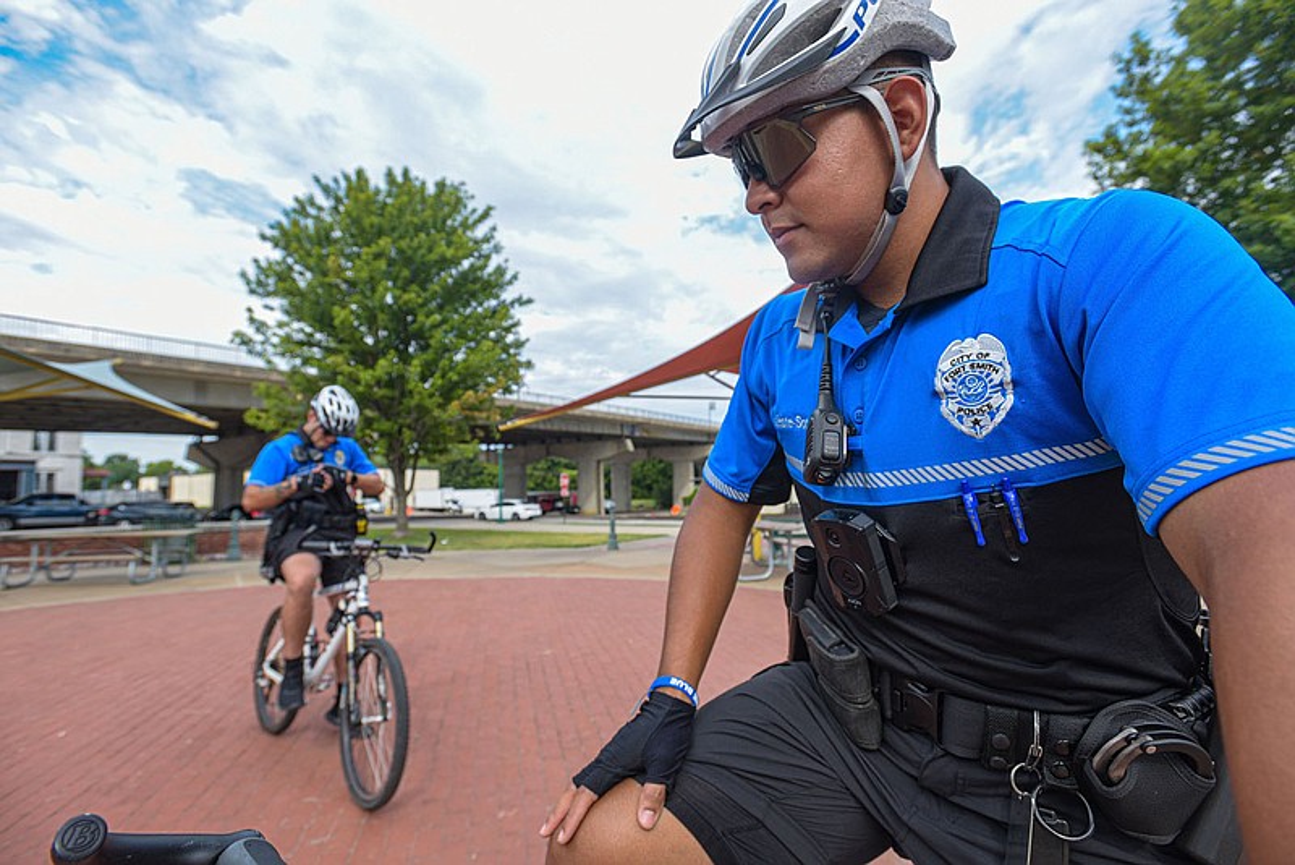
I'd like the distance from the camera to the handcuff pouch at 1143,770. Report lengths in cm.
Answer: about 65.7 centimeters
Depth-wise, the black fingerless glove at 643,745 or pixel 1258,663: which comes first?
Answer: pixel 1258,663
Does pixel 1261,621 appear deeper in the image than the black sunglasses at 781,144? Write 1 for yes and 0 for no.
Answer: 0
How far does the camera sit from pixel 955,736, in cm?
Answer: about 72.7 centimeters
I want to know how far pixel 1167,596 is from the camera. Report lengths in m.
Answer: about 0.674 meters
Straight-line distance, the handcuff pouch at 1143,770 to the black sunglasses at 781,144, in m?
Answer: about 0.611 meters
